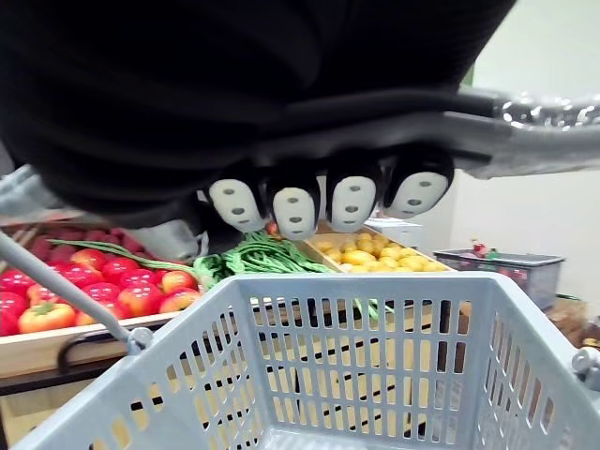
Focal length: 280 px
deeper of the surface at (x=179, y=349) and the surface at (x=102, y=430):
surface at (x=179, y=349)
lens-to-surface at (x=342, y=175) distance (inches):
3.0
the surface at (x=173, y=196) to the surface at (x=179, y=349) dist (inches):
7.0
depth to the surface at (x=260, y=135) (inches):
2.7
